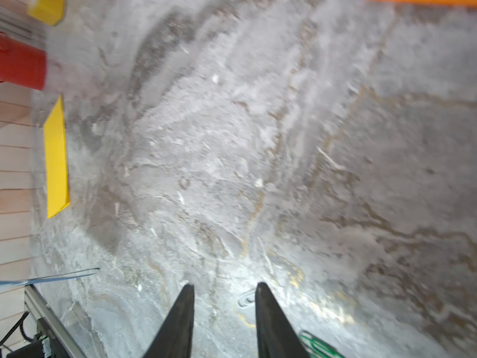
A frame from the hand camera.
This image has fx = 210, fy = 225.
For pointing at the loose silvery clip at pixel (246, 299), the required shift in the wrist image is down.
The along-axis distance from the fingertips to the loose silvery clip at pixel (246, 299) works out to 3.3cm.
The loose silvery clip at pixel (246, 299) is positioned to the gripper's right.
